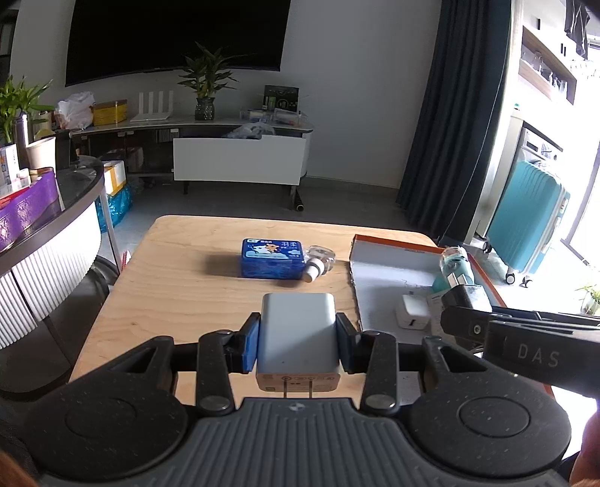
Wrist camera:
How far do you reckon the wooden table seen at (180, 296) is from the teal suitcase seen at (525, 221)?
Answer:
Approx. 151.7 cm.
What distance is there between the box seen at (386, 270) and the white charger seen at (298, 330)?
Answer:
Approx. 34.7 cm.
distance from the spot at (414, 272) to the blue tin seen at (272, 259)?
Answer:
Approx. 24.4 cm.
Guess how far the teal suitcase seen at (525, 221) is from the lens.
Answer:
Approx. 108.1 cm.
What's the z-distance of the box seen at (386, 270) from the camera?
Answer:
Approx. 44.8 cm.
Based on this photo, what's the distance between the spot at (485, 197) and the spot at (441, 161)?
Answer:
Approx. 31.8 cm.
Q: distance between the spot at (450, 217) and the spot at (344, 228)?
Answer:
Approx. 93.8 cm.
